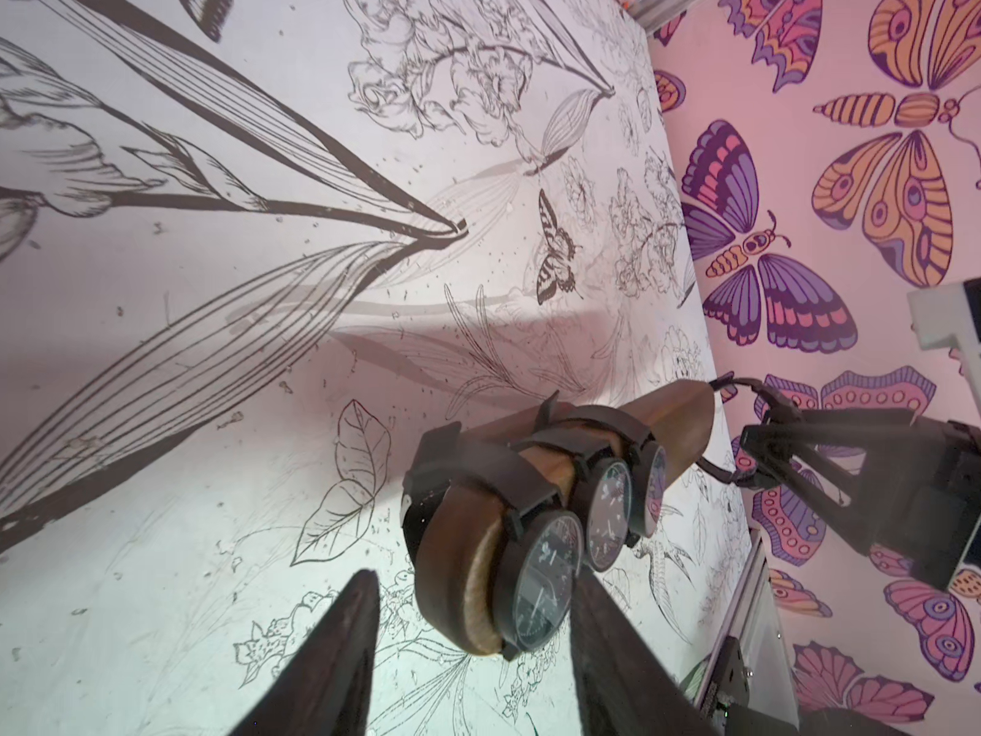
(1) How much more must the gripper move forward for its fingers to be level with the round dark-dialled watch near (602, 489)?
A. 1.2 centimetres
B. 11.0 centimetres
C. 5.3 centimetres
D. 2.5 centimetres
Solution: C
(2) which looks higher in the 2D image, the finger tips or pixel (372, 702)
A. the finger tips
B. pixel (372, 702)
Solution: A
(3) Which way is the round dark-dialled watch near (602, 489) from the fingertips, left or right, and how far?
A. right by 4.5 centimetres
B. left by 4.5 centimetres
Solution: A
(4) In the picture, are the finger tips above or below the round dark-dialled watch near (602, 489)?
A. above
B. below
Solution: B
